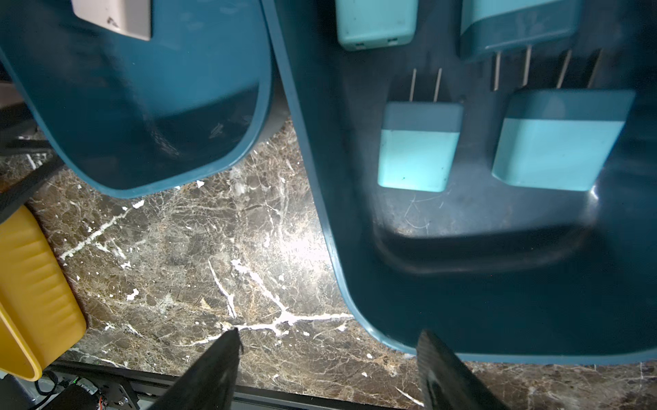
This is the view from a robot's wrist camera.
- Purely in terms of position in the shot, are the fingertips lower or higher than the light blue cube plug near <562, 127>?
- lower
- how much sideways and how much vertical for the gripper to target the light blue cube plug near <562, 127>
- right 0.116m, then up 0.071m
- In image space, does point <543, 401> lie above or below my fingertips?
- below
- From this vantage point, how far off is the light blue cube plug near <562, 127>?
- 0.113m
